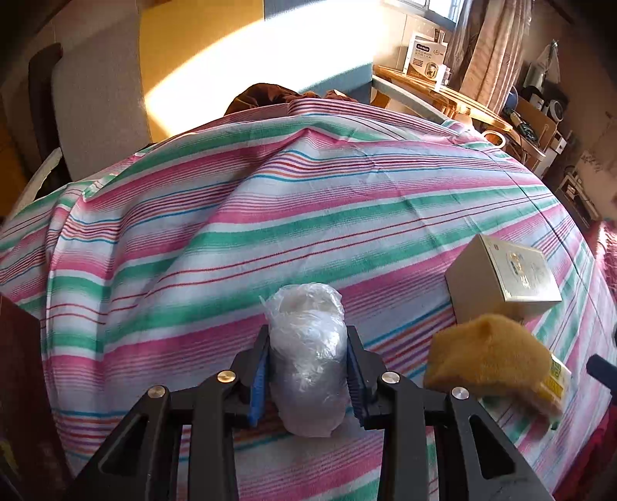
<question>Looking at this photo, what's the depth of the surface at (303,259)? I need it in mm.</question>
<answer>160</answer>
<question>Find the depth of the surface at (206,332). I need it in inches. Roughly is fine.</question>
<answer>5</answer>
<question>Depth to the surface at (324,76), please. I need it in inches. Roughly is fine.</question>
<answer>23</answer>
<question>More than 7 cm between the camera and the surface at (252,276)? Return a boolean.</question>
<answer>True</answer>
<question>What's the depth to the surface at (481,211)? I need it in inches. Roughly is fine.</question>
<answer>9</answer>
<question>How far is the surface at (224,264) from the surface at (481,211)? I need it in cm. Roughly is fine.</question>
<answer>28</answer>
